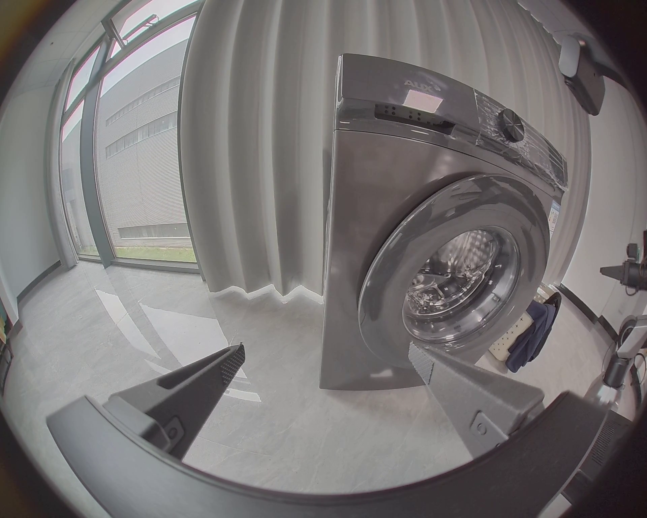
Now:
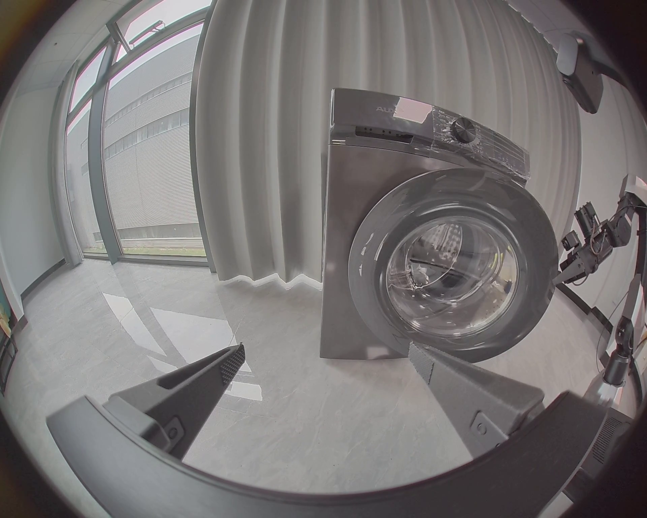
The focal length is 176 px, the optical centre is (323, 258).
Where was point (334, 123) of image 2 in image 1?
[343, 98]
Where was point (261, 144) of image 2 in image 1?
[253, 140]
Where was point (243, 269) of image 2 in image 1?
[235, 280]
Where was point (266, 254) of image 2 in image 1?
[261, 264]
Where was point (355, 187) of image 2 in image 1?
[371, 194]
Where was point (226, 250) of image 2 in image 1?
[218, 259]
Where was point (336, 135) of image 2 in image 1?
[346, 114]
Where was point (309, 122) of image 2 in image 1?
[308, 114]
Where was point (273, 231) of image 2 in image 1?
[268, 239]
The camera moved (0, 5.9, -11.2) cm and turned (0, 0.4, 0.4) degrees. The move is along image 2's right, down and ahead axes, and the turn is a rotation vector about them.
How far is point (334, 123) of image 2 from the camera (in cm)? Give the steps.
Same point in image 1: (343, 98)
Lens distortion: too large to triangulate
Depth by eye ≈ 28.9 cm
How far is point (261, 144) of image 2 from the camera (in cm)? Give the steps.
Same point in image 1: (253, 140)
Lens distortion: too large to triangulate
Depth by eye ≈ 75.3 cm
